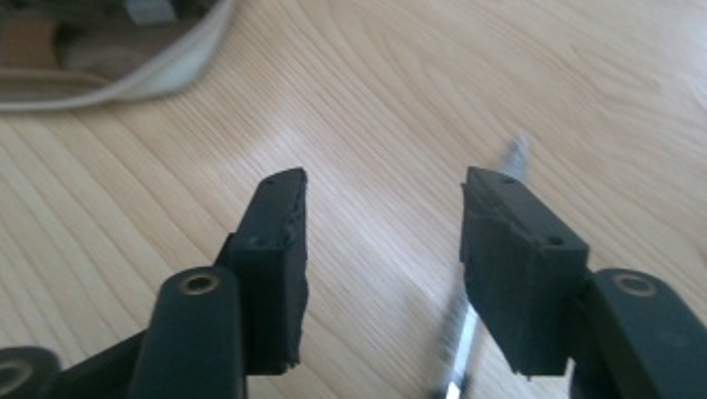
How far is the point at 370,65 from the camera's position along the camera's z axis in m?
0.186

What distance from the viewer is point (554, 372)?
0.259ft

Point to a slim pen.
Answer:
(470,321)

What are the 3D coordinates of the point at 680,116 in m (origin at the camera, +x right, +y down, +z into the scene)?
(0.122, -0.031, 0.173)

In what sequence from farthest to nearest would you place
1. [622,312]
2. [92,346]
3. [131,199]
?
[131,199] → [92,346] → [622,312]

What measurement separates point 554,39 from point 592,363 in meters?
0.159

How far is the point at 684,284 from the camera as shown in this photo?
148mm

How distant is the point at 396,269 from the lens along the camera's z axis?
15.2 cm

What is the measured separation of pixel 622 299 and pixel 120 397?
0.069 metres

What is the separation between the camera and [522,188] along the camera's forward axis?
92mm

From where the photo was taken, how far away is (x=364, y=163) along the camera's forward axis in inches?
6.61

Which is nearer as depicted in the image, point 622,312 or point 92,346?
point 622,312

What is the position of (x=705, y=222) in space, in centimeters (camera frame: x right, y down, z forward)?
(11.7, 0.8, 15.6)

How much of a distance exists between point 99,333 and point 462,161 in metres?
0.133

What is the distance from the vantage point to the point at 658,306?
65 millimetres

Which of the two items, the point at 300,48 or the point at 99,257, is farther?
the point at 300,48

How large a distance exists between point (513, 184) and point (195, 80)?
0.140 metres

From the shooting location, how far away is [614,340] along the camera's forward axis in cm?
6.2
